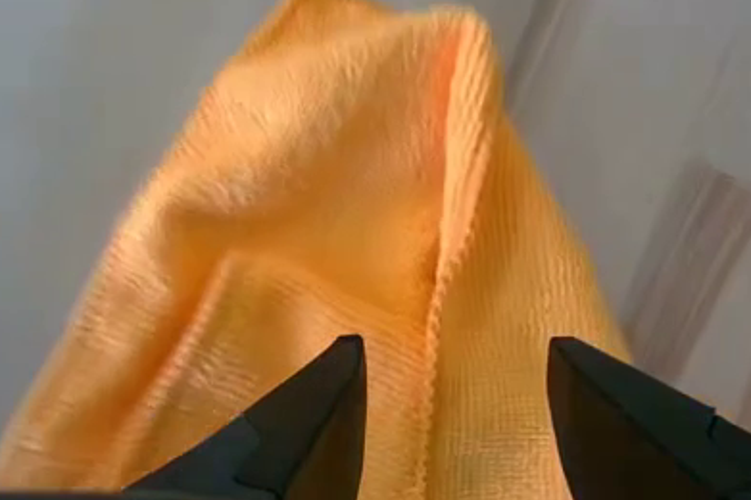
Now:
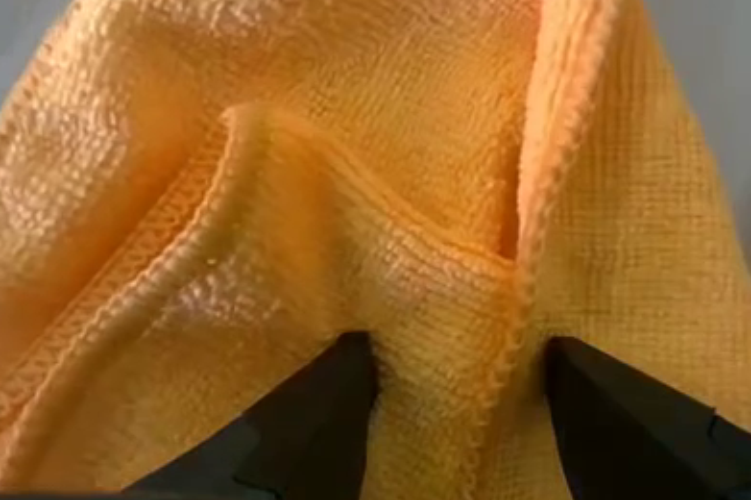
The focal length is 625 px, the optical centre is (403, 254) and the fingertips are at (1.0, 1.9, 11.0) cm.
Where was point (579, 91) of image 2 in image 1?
[468, 212]
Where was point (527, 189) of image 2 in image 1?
[439, 283]
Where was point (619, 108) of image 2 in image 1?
[507, 224]
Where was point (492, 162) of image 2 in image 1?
[422, 272]
